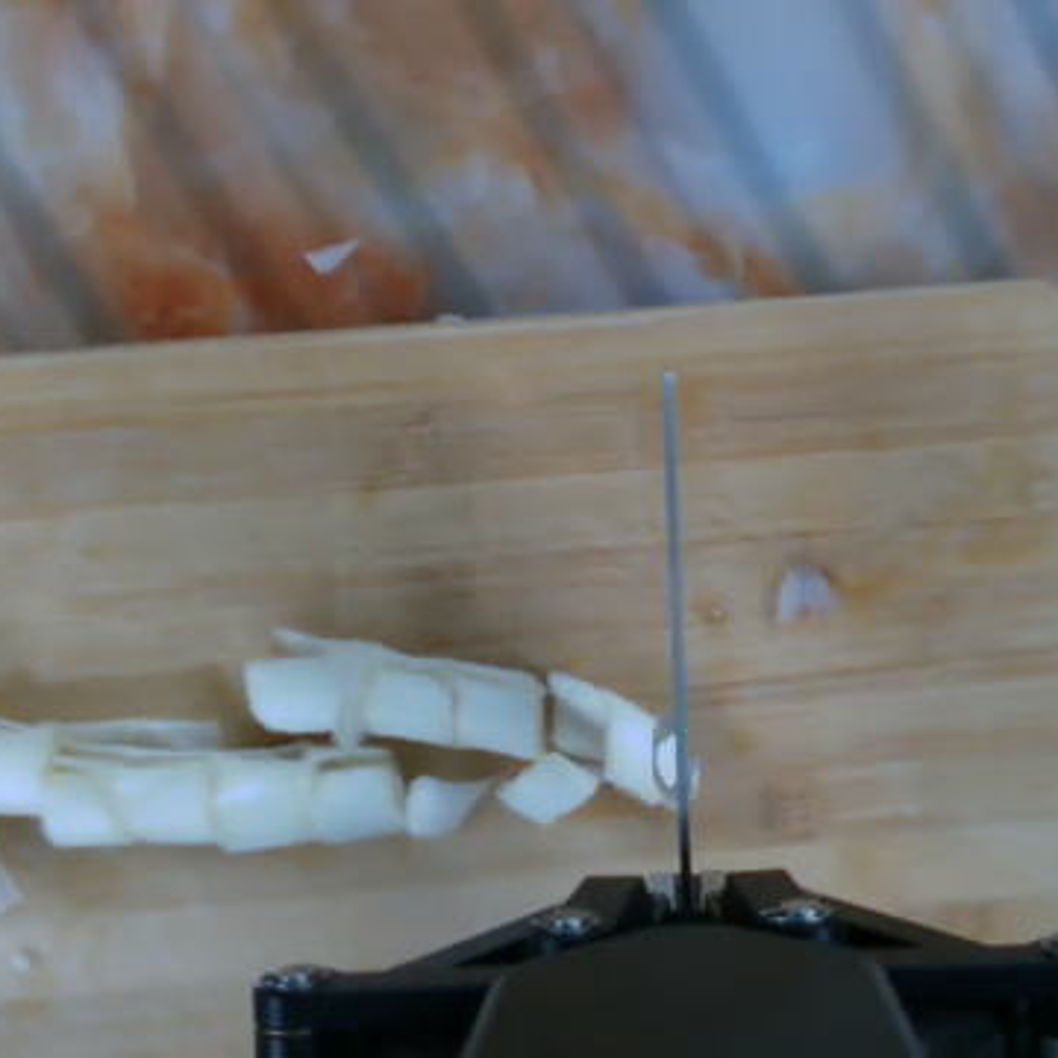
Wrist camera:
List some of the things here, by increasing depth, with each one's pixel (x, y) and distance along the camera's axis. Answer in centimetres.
1. white vegetable piece: [77, 809]; 30.7 cm
2. white vegetable piece: [168, 800]; 31.0 cm
3. white vegetable piece: [260, 803]; 31.4 cm
4. white vegetable piece: [424, 700]; 31.8 cm
5. white vegetable piece: [365, 797]; 31.8 cm
6. white vegetable piece: [160, 736]; 31.9 cm
7. white vegetable piece: [436, 806]; 32.3 cm
8. white vegetable piece: [551, 789]; 32.7 cm
9. white vegetable piece: [803, 592]; 33.5 cm

